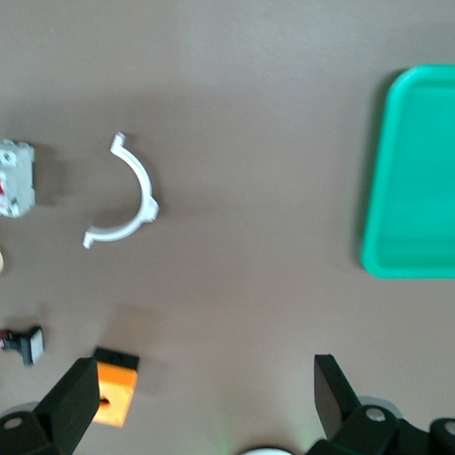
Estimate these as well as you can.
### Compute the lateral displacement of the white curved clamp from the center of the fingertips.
left 87mm

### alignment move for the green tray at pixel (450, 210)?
right 307mm / up 46mm

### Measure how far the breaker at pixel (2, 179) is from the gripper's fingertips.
344mm

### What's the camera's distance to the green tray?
485mm

